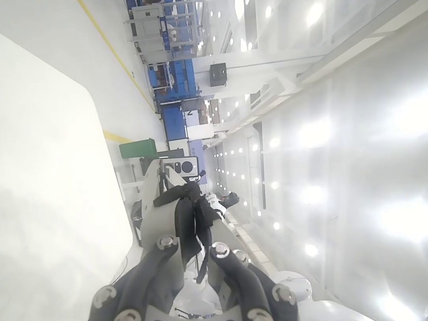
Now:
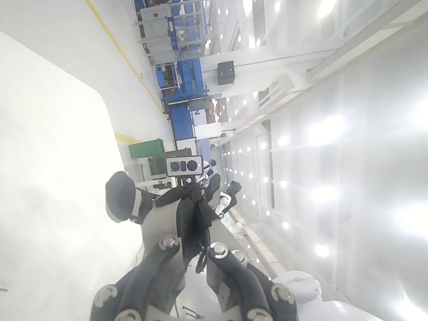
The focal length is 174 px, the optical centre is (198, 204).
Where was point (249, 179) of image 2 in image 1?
[241, 180]
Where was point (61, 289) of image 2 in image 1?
[43, 296]
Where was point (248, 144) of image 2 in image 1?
[240, 145]
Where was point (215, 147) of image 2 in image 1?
[208, 148]
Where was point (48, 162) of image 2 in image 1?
[29, 160]
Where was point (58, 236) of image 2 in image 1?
[39, 239]
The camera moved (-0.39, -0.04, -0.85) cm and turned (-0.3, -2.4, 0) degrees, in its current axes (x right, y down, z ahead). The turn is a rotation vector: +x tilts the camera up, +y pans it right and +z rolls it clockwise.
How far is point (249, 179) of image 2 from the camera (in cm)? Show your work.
Same point in image 1: (241, 180)
Lens distortion: small
With the camera's turn undone = (241, 180) rotated by (0.3, 2.4, 0) degrees = (249, 179)
Parallax in x = 249 - 249 = 0 px, too small to triangulate
Depth ~ 690.1 cm
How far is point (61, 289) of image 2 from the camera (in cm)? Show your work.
Same point in image 1: (43, 296)
Lens distortion: small
With the camera's turn undone = (43, 296) rotated by (0.3, 2.4, 0) degrees = (56, 292)
Parallax in x = 56 - 61 = -5 px, too small to triangulate
Depth ~ 34.0 cm
